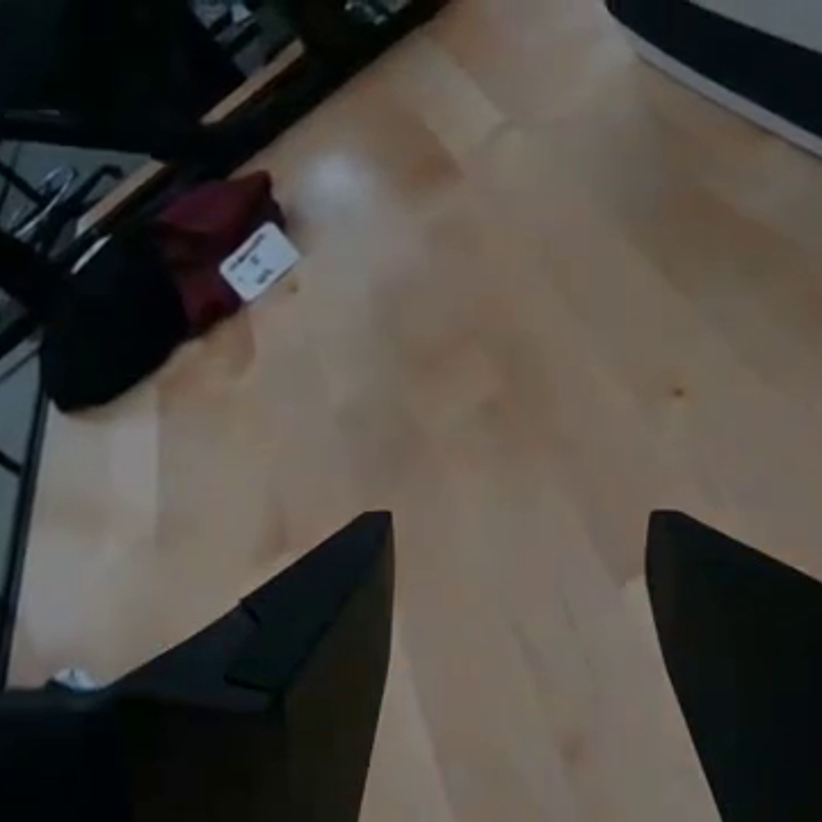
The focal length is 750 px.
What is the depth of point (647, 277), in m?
0.343
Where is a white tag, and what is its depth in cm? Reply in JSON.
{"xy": [268, 254], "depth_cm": 52.9}
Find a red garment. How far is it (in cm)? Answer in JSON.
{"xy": [211, 218], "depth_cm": 53.9}
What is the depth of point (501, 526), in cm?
30.6
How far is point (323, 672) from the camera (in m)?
0.068
